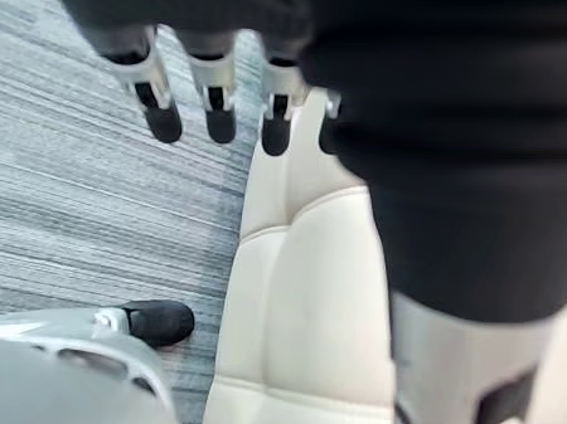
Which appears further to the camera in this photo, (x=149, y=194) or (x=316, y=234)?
(x=149, y=194)

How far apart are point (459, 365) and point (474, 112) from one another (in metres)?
0.045

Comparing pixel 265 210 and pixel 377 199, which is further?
pixel 265 210

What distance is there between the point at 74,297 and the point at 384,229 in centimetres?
55.3

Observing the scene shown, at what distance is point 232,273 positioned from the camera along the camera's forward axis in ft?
1.947

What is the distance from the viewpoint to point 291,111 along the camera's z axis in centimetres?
16.6

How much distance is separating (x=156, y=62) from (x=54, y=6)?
604mm

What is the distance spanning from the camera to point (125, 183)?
0.575m

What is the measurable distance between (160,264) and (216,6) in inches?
21.78

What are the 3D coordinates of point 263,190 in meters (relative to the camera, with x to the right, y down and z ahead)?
(-0.028, -0.031, 0.541)

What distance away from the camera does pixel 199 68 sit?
14.6 cm

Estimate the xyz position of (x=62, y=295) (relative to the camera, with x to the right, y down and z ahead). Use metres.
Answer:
(-0.299, 0.112, 0.507)

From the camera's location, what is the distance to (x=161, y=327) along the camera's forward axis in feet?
1.777

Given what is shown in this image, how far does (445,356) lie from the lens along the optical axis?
69 mm

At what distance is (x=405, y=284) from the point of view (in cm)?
6.8

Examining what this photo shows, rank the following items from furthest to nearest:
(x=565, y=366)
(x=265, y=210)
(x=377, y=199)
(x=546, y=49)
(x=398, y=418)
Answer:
1. (x=265, y=210)
2. (x=565, y=366)
3. (x=398, y=418)
4. (x=377, y=199)
5. (x=546, y=49)

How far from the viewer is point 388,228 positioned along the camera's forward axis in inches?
2.56

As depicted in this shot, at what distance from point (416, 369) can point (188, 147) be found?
1.987 ft

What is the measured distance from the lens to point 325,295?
0.329 m

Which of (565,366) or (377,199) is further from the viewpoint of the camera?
(565,366)

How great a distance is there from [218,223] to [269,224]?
6.20 inches

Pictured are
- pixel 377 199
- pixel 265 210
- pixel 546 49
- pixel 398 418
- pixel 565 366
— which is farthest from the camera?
pixel 265 210

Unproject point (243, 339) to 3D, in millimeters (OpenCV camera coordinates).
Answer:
(-49, 155, 462)
